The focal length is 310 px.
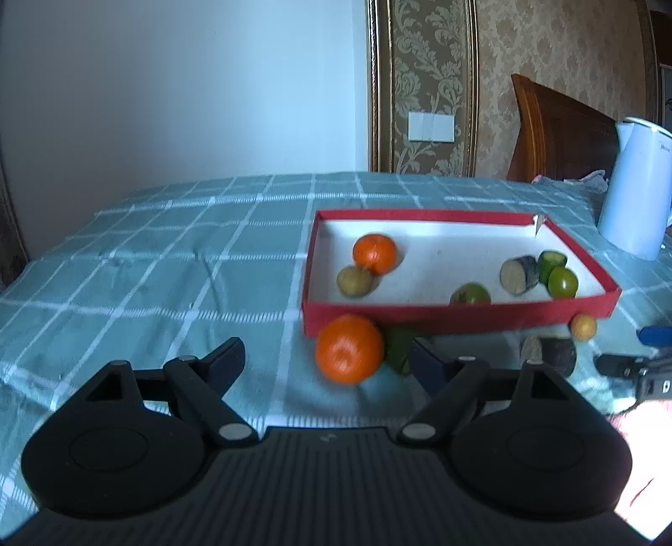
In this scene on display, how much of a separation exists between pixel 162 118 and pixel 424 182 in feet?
2.389

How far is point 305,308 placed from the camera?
8.51 inches

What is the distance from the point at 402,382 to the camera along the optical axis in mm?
193

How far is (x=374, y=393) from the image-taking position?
0.611 feet

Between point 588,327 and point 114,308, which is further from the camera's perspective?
point 114,308

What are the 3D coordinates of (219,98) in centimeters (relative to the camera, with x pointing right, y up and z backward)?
(-30.2, 46.9, -75.8)

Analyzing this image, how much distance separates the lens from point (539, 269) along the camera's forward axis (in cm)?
27.4

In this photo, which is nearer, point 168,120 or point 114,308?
point 114,308

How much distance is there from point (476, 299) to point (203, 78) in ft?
2.860

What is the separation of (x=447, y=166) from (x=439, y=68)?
0.326 metres

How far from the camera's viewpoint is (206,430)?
0.199ft

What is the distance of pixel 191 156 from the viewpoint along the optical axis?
0.816 metres

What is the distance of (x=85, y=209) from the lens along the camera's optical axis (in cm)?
76.9

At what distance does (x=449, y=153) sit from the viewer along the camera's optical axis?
0.920 meters

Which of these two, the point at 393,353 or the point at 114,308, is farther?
the point at 114,308

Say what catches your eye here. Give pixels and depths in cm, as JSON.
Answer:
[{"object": "red cardboard tray", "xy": [457, 313], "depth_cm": 21.0}, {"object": "checked cloth", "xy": [167, 269], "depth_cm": 32.4}]

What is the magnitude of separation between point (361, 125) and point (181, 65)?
0.558 meters

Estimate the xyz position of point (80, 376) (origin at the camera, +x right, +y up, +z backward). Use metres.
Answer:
(-0.197, -0.089, -0.181)
